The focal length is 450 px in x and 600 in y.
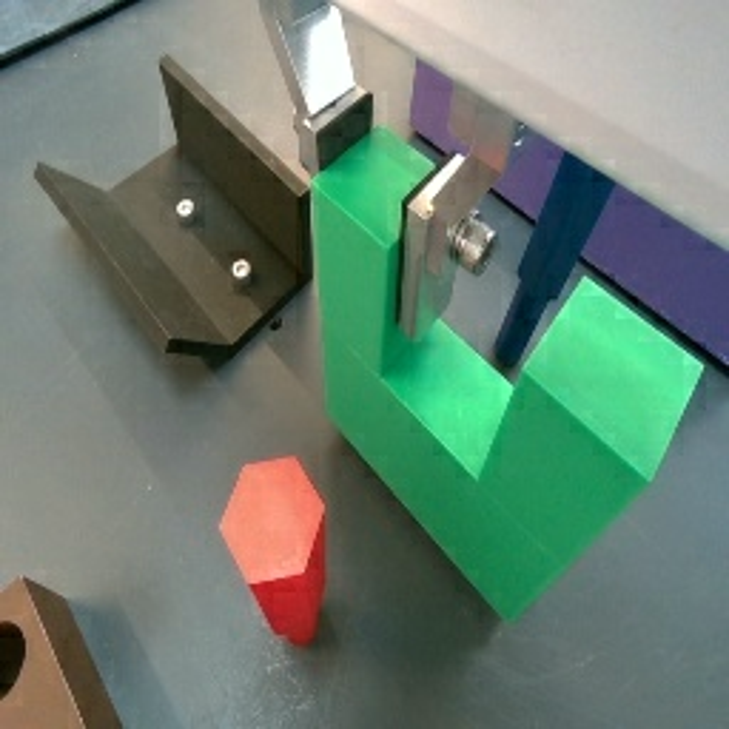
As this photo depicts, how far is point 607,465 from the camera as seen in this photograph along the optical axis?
0.324 ft

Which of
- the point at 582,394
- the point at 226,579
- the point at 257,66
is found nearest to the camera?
the point at 582,394

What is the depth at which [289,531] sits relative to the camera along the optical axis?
0.095 metres

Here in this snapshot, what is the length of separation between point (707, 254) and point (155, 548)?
27.8 centimetres

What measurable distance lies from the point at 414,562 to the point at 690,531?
129 mm

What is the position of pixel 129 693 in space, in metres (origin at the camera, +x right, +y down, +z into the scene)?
(-0.086, 0.094, 0.167)

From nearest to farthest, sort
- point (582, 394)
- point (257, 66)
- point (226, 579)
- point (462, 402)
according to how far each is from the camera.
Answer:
point (582, 394) < point (462, 402) < point (226, 579) < point (257, 66)

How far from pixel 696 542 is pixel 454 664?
0.121 metres

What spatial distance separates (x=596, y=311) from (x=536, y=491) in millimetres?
39

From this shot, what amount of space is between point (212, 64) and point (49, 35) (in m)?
0.126

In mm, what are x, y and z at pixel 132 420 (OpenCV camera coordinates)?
(-108, 20, 213)

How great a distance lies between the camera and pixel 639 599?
0.617ft

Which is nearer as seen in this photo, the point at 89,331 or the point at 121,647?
the point at 121,647

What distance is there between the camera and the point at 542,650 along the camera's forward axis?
0.586ft

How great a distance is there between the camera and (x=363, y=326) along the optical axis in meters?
0.151

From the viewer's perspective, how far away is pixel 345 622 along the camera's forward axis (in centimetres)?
18.0

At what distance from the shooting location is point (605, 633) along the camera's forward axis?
18.2cm

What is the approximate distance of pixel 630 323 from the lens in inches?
4.34

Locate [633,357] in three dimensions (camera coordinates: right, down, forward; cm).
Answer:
(6.7, -0.1, 10.6)

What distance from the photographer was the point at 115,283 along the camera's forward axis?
20.3cm

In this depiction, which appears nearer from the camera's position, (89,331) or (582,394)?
(582,394)

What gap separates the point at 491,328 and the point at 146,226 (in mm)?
201

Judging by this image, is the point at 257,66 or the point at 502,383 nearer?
the point at 502,383
